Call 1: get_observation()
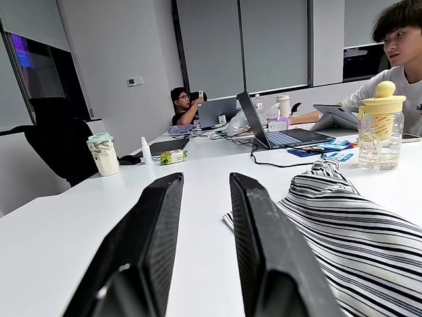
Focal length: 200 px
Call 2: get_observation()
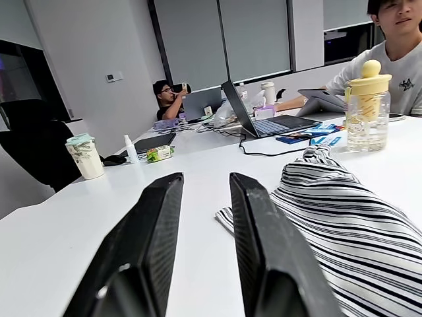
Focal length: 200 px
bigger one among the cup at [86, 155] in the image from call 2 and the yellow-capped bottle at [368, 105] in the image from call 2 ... the yellow-capped bottle
